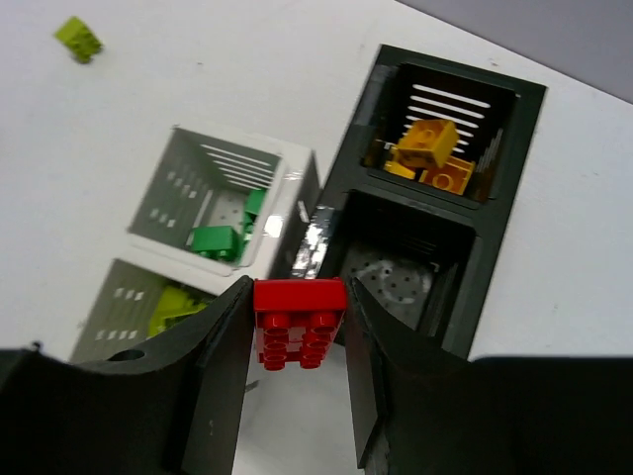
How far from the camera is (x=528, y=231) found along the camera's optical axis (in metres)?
0.342

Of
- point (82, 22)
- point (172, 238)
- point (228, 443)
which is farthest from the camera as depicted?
point (82, 22)

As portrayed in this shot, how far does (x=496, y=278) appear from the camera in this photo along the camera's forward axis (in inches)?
13.19

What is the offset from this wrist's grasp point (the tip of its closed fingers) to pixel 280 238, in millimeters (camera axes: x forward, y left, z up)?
(78, 15, 19)

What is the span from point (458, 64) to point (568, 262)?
0.204m

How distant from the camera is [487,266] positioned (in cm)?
21.0

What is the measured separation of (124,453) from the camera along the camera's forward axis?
5.2 cm

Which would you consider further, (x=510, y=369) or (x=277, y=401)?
(x=277, y=401)

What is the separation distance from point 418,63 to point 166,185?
0.598 feet

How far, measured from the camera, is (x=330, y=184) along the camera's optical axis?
23.1cm

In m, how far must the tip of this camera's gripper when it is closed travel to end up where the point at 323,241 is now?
0.075

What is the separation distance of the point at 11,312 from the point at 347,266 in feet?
1.067

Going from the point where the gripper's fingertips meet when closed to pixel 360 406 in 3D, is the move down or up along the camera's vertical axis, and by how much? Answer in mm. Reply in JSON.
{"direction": "down", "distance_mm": 22}

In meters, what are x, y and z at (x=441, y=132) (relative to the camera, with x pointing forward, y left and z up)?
(0.281, -0.091, 0.081)

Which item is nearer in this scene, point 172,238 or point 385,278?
point 172,238

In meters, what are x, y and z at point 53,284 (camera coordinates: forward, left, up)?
(0.370, 0.254, -0.040)

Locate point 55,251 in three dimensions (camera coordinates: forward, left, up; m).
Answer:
(0.378, 0.258, -0.009)

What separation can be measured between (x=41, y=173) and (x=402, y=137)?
0.368 meters

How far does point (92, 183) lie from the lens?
39.2 cm

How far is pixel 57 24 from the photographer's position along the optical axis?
1.460 feet

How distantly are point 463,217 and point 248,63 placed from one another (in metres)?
0.302

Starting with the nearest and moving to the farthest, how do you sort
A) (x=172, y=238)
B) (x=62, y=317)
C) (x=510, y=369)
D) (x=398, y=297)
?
1. (x=510, y=369)
2. (x=172, y=238)
3. (x=398, y=297)
4. (x=62, y=317)

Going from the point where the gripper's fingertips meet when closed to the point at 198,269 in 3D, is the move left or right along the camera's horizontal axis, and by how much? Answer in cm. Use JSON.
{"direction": "left", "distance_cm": 6.3}

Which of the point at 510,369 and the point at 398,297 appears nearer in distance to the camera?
the point at 510,369

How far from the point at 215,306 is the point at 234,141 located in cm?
15.6

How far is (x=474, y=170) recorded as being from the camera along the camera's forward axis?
28.8cm

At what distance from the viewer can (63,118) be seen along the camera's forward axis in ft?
1.358
